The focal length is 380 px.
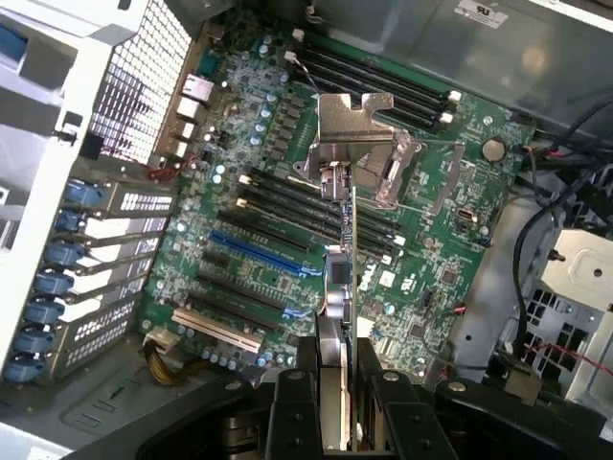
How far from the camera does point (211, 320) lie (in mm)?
356

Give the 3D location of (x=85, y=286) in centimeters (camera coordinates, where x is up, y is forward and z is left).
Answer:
(-3.6, 25.7, 15.1)

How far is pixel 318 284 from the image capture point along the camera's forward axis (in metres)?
0.351

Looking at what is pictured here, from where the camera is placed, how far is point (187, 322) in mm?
346

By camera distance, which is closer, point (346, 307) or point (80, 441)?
point (346, 307)

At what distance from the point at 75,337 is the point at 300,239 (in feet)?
0.632

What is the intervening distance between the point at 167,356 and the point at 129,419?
0.268 ft

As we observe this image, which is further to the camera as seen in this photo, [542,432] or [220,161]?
[220,161]

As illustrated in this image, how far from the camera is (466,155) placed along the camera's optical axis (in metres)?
0.340

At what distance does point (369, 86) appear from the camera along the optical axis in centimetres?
33.8

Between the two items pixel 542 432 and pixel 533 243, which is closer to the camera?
pixel 542 432

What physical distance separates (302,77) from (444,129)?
0.449ft

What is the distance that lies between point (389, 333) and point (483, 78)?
0.770 feet

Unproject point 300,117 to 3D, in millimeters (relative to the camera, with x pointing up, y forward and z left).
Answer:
(107, 344, 5)

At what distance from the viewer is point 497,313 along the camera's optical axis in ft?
1.176

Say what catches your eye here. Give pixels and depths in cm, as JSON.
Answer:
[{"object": "gpu", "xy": [336, 288], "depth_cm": 15.0}]

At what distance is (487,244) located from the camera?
327 mm

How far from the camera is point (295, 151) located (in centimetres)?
34.5
